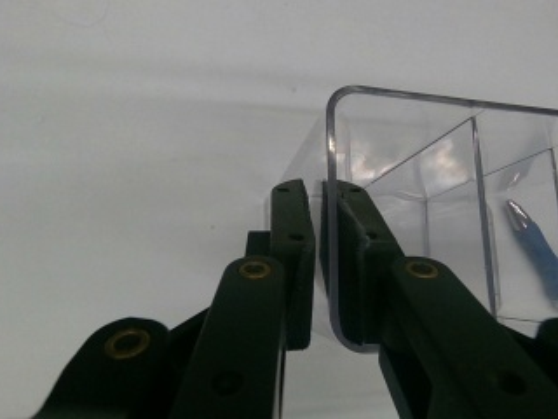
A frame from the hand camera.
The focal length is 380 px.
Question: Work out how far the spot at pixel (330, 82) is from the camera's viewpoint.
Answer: The camera is 8.1 in from the spot at pixel (330, 82).

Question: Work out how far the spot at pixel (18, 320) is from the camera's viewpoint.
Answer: The camera is 6.3 in from the spot at pixel (18, 320).

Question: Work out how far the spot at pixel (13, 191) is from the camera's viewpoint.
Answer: The camera is 6.7 in from the spot at pixel (13, 191).

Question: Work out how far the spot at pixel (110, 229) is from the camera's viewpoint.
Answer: The camera is 6.8 in from the spot at pixel (110, 229).

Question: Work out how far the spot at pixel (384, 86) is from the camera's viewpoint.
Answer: The camera is 8.3 in from the spot at pixel (384, 86).

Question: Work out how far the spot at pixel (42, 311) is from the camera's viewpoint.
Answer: The camera is 6.4 in from the spot at pixel (42, 311).

